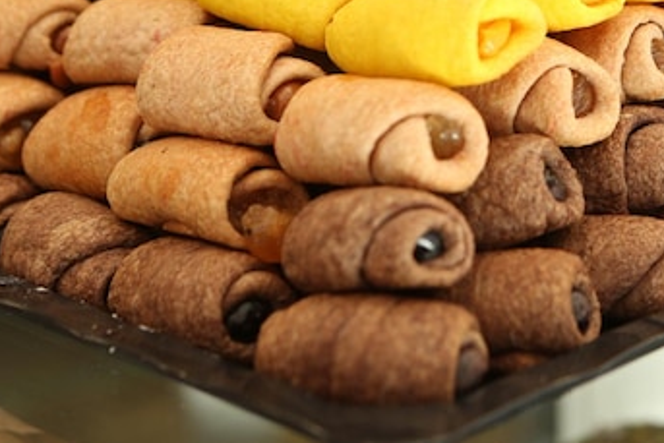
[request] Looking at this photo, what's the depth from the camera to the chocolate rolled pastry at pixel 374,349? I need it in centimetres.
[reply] 58.0
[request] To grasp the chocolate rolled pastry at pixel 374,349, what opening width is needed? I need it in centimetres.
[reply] 2.6
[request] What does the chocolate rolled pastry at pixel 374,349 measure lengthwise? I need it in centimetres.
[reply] 5.4
